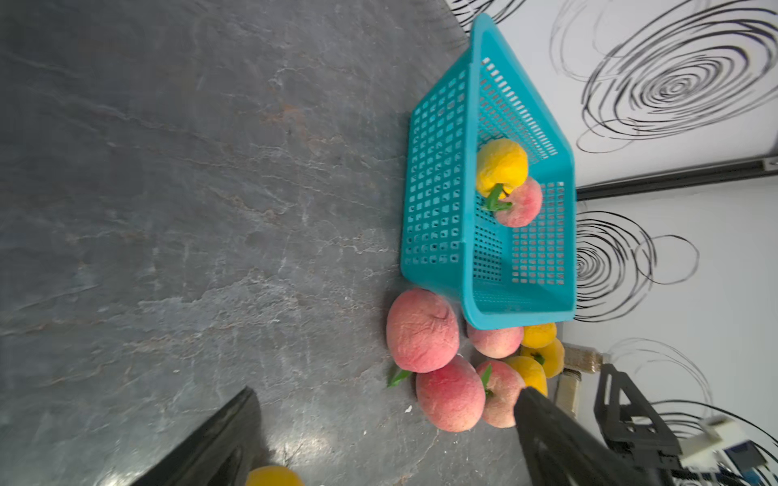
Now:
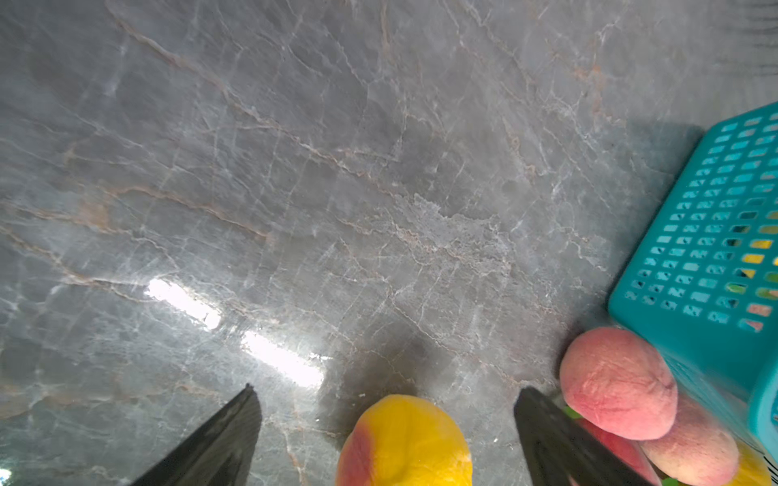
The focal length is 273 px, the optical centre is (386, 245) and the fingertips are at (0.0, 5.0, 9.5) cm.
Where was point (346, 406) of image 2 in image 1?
out of view
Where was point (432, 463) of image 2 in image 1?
out of view
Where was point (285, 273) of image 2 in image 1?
out of view
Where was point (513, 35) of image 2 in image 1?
[175, 113]
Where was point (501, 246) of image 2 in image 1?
[275, 289]
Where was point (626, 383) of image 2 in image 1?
[418, 333]
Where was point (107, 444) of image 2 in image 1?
out of view
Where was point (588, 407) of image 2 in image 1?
[407, 364]
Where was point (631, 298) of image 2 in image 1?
[408, 263]
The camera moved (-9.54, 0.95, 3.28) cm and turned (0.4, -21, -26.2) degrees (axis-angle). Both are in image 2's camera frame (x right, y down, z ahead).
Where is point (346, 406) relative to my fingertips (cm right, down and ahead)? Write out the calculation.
Match in image 1: out of view, so can't triangulate
Depth ≈ 17.8 cm
Right of the camera ≈ -2.6 cm
Down from the camera ≈ 9.9 cm
From the fingertips = (right, down, depth) - fingertips = (-2.6, 9.9, 17.8) - (0.0, 5.0, 9.5) = (-2.6, 4.9, 8.3) cm
Between the fingers? no
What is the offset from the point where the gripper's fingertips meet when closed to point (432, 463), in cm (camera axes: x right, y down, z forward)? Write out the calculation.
Match in image 1: out of view, so can't triangulate
Depth ≈ 13.9 cm
Right of the camera ≈ 2.4 cm
Down from the camera ≈ 10.4 cm
From the fingertips = (right, down, depth) - fingertips = (2.4, 10.4, 13.9) - (0.0, 5.0, 9.5) = (2.4, 5.4, 4.4) cm
Between the fingers? no
